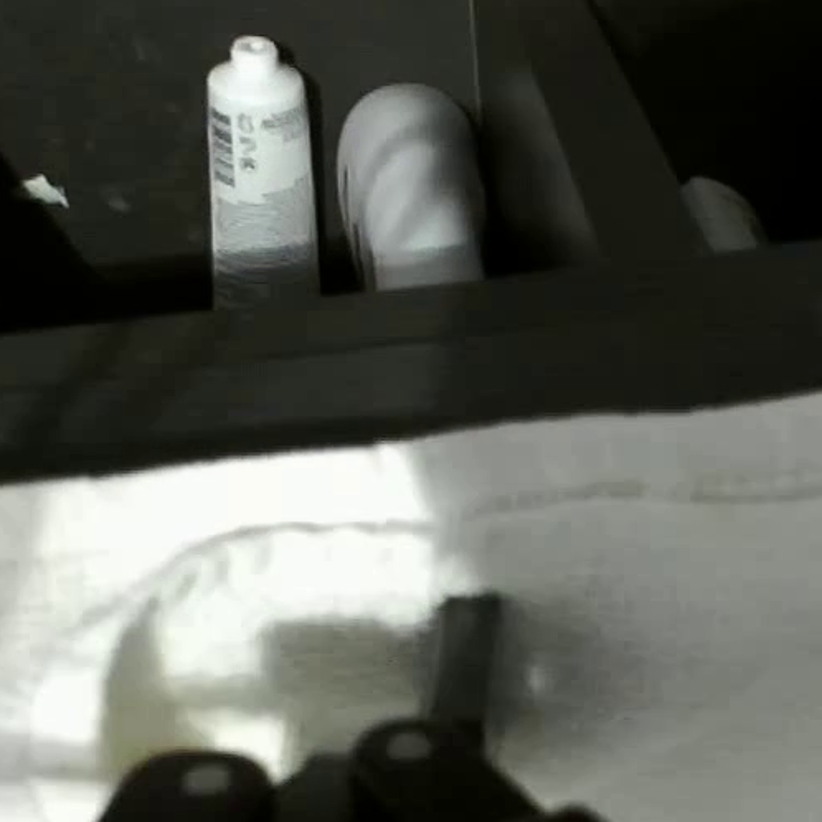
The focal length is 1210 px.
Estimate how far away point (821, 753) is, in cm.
17.4
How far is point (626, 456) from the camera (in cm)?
15.2
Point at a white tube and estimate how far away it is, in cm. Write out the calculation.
Position in the image: (261, 198)
Endpoints: (210, 172), (311, 169)
Size in pixels = sqrt((311 - 210)^2 + (172 - 169)^2) = 101 px
Actual size ≈ 3.3 cm
Depth = focal length * actual size / size in pixels = 1210 * 3.3 / 101 = 39.5 cm
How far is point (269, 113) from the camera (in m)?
0.39
